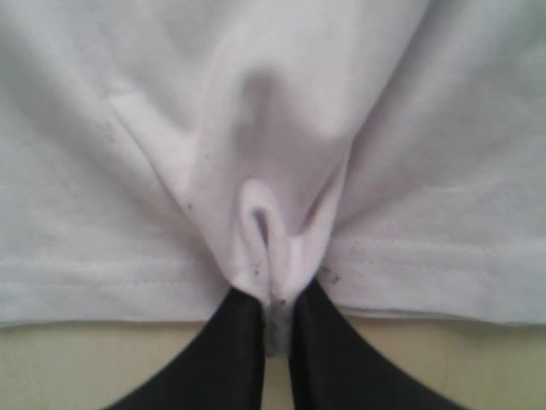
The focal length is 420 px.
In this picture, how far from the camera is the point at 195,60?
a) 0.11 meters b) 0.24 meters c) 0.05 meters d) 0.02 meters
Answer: a) 0.11 meters
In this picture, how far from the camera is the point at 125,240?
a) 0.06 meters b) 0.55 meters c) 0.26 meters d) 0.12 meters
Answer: d) 0.12 meters
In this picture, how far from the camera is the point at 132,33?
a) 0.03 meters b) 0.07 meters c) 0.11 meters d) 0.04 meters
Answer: c) 0.11 meters
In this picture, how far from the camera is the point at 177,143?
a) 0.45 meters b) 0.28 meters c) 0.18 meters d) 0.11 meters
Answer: d) 0.11 meters
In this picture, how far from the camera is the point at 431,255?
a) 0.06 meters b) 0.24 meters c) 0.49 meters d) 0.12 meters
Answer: d) 0.12 meters
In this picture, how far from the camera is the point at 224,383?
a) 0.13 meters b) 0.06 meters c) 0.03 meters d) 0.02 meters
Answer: b) 0.06 meters
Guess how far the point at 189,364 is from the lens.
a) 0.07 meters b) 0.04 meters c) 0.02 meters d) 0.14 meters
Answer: a) 0.07 meters
